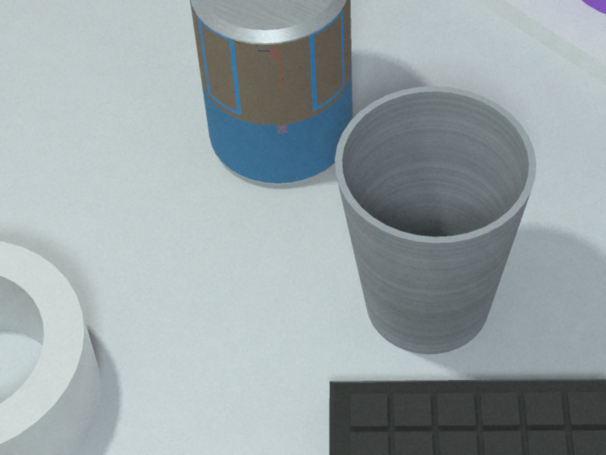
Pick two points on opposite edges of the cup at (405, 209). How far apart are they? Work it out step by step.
Real size: about 7.8 cm
Edge pixels: (339, 186), (511, 246)
Apparent size = sqrt((511 - 339)^2 + (246 - 186)^2) = 182 px
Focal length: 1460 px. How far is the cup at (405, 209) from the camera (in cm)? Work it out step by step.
Depth = focal length * real size / apparent size = 1460 * 7.8 / 182 = 62.6 cm
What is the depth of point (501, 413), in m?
0.635
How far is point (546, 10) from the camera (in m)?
0.781
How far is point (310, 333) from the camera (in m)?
0.683
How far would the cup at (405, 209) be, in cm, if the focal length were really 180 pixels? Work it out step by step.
Depth = focal length * real size / apparent size = 180 * 7.8 / 182 = 7.7 cm
